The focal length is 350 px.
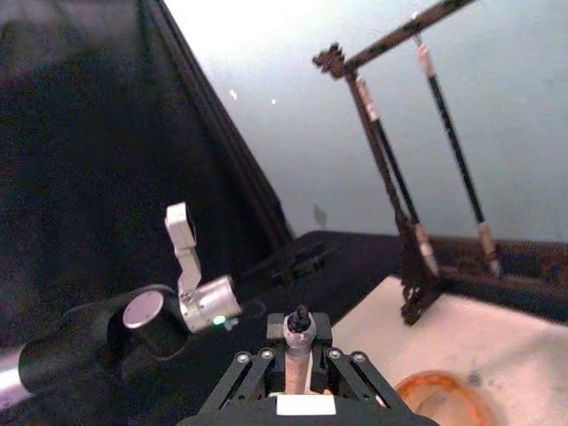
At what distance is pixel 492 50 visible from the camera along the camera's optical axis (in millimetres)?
424

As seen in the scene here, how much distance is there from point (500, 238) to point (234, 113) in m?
0.78

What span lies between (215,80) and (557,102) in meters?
0.87

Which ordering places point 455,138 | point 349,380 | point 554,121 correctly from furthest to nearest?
point 554,121, point 455,138, point 349,380

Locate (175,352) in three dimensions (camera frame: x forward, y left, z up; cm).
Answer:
(47.9, 14.7, -19.2)

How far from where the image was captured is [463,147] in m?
0.52

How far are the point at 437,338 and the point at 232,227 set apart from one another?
2.481 feet

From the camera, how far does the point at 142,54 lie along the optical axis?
100.2cm

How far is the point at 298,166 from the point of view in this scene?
0.93m

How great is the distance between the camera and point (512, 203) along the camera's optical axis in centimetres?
50.5

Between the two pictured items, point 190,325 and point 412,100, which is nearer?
point 190,325

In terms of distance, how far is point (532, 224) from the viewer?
0.50 m

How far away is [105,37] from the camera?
3.142 ft

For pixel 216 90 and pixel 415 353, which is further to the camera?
pixel 216 90

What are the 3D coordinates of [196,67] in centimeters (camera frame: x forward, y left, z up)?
(105.8, 25.9, 44.5)

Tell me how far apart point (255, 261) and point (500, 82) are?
0.83 metres

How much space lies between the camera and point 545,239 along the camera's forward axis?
1.618ft

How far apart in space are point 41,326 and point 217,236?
0.49 m

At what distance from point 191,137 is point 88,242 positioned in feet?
1.35

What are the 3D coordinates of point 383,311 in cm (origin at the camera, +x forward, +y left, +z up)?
(51.8, -15.2, -14.7)

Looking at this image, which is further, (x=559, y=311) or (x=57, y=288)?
(x=57, y=288)

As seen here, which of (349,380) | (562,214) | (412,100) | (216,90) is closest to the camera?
(349,380)

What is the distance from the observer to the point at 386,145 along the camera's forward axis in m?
0.41
